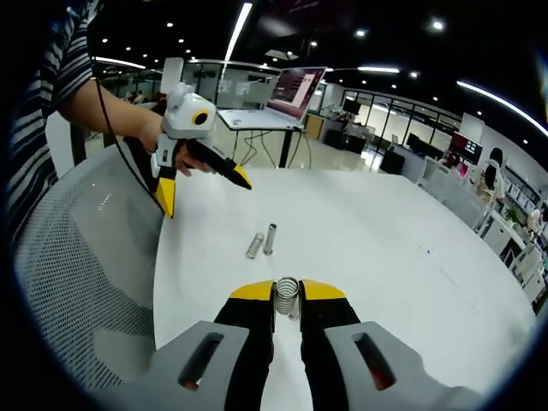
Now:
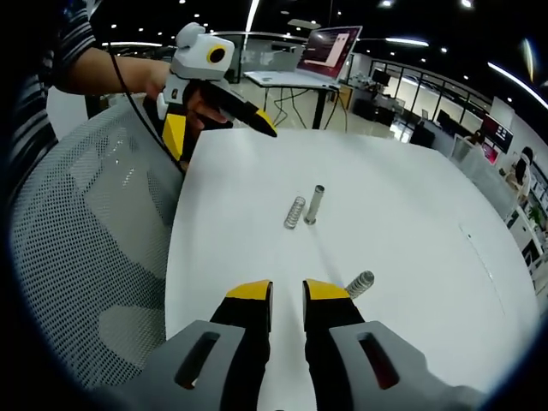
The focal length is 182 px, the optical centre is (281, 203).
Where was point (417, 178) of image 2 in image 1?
[376, 206]
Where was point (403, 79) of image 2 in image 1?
[374, 106]
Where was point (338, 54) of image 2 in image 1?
[303, 95]
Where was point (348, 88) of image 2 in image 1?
[319, 119]
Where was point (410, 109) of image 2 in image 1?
[380, 135]
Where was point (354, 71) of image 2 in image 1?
[326, 101]
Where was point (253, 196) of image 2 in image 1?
[222, 233]
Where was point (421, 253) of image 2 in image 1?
[374, 274]
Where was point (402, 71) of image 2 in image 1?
[373, 98]
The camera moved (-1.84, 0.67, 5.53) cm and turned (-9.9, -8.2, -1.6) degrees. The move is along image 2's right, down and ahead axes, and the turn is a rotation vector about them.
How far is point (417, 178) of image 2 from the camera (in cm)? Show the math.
In image 1: (376, 206)
Lens distortion: too large to triangulate
Depth ≈ 41.4 cm
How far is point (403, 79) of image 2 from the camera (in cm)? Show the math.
In image 1: (374, 106)
Lens distortion: too large to triangulate
Depth ≈ 351.1 cm
